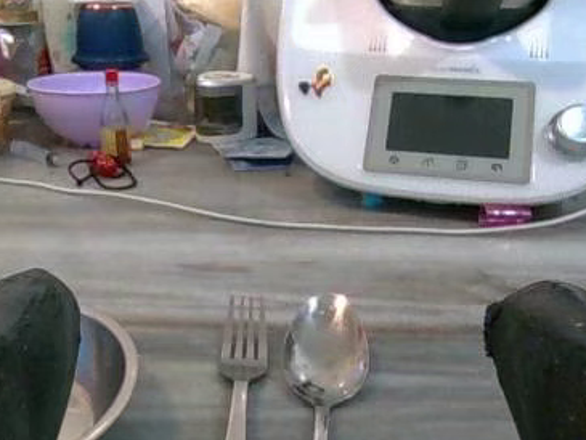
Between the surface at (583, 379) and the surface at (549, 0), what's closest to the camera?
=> Should be the surface at (583, 379).
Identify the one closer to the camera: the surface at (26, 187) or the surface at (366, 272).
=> The surface at (366, 272).
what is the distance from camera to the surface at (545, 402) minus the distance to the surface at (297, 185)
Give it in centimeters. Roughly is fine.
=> -49 cm, approximately.
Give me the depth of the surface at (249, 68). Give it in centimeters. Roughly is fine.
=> 74 cm, roughly.
